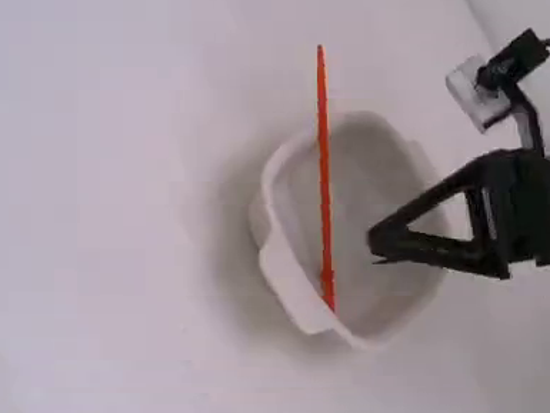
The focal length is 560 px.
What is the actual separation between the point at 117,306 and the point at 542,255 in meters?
0.22

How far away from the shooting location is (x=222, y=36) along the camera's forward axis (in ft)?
1.38

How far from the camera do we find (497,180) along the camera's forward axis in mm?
277

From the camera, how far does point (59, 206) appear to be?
284 millimetres

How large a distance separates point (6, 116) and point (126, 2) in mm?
126

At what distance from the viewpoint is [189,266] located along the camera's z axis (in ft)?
1.05

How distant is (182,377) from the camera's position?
28.7cm

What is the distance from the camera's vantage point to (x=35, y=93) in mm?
302

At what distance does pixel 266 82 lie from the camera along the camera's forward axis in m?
0.43

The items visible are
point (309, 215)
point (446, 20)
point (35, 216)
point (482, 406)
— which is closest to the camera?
point (35, 216)

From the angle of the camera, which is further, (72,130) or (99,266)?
(72,130)

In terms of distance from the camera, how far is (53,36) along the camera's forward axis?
32.4 centimetres

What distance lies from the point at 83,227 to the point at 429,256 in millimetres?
180

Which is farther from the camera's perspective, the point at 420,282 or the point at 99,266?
the point at 420,282

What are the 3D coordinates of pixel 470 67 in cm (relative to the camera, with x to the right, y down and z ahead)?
(11.6, -8.2, 32.6)

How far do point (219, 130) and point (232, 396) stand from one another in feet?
0.56

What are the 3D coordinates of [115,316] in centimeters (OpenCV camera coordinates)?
(-7.7, 5.4, 27.8)

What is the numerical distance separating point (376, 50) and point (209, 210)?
32.1 cm

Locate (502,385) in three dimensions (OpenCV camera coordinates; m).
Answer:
(0.215, 0.169, 0.496)

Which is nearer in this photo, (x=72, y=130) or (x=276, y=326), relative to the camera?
(x=72, y=130)

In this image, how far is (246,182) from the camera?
37.7 cm

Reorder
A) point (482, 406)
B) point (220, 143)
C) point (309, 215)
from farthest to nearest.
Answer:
point (482, 406), point (309, 215), point (220, 143)

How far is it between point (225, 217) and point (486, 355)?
301 mm
